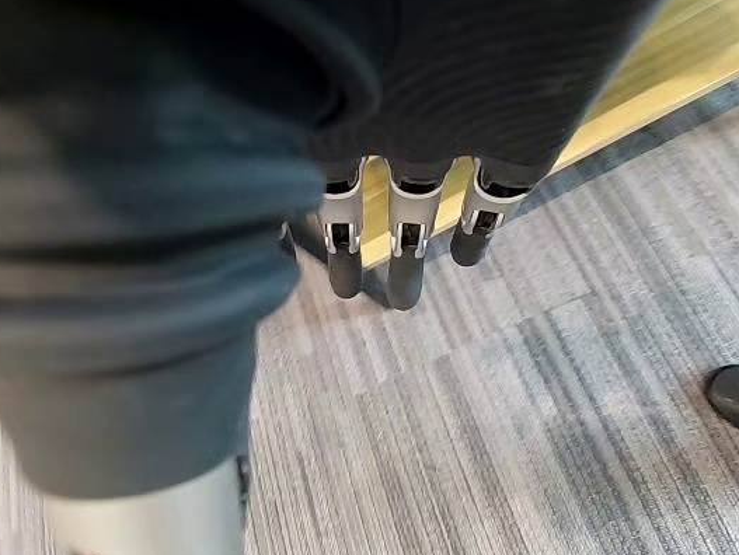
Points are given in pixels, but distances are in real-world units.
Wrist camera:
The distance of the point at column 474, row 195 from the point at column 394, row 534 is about 55 cm.
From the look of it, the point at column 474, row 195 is 13 cm from the camera.
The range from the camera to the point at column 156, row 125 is 4 cm.
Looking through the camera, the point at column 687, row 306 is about 50 cm away.
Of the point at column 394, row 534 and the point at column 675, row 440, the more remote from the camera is the point at column 394, row 534.
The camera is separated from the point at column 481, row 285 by 60 cm.
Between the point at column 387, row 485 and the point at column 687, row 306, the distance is 44 cm.
